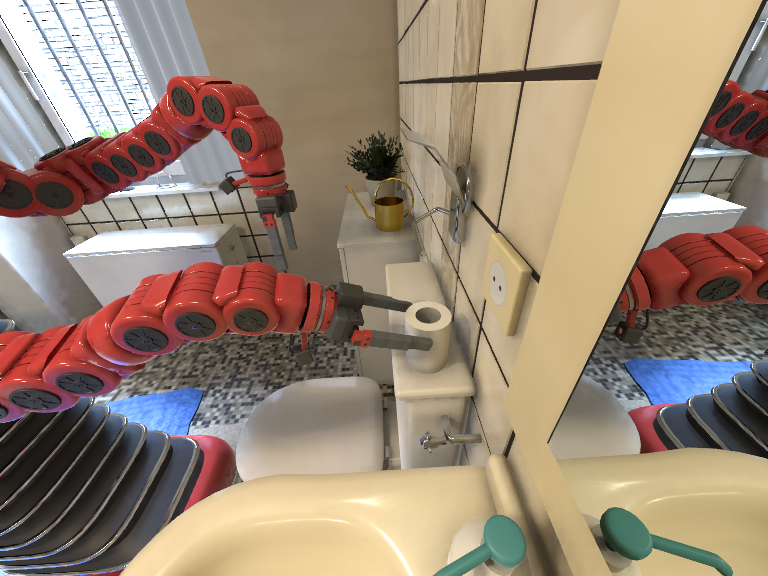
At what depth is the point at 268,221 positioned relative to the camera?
552 millimetres

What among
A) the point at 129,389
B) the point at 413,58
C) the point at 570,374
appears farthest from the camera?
the point at 129,389

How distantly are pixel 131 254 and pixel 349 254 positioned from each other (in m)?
1.279

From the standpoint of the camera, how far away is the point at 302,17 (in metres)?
1.308

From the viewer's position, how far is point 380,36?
135.4cm

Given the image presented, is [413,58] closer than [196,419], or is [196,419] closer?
[413,58]

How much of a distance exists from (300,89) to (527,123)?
155.1 cm

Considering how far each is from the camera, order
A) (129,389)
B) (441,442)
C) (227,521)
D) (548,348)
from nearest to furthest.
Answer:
(548,348)
(227,521)
(441,442)
(129,389)

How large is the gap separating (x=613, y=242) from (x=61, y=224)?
8.699ft

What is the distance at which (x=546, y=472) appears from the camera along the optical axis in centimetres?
23.5

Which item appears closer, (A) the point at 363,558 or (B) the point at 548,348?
(B) the point at 548,348

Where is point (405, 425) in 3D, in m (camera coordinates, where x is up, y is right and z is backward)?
(-0.244, 0.038, -0.525)

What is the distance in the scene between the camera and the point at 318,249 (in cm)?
195.3

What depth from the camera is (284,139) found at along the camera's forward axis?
5.180ft

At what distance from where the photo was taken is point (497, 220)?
0.348 meters

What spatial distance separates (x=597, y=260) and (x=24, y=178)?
91.2 cm

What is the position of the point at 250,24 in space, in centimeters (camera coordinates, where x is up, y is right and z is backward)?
(117.2, -59.4, -131.5)

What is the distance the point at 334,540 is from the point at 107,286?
199.3 centimetres

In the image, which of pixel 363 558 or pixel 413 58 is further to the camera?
pixel 413 58

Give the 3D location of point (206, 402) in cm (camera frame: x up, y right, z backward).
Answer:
(-57.4, -89.0, -148.4)

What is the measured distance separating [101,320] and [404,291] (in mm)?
506

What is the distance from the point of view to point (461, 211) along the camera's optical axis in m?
0.450

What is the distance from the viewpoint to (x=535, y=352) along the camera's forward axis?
0.787 ft
